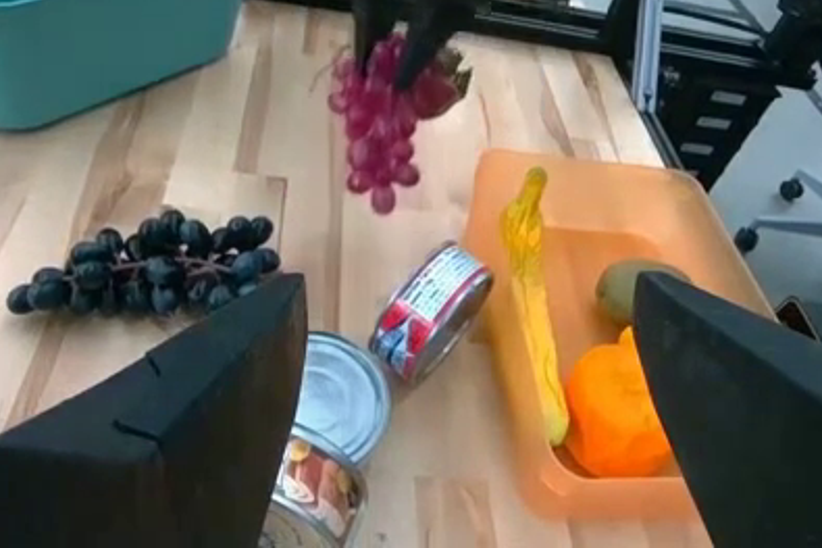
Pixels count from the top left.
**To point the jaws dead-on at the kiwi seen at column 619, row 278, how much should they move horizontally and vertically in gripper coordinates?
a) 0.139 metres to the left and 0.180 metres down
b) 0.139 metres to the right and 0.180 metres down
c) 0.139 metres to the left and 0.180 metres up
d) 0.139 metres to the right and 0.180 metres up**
b) 0.139 metres to the right and 0.180 metres down

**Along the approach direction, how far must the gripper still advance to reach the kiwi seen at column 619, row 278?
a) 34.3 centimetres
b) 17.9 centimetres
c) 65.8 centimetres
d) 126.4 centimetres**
a) 34.3 centimetres

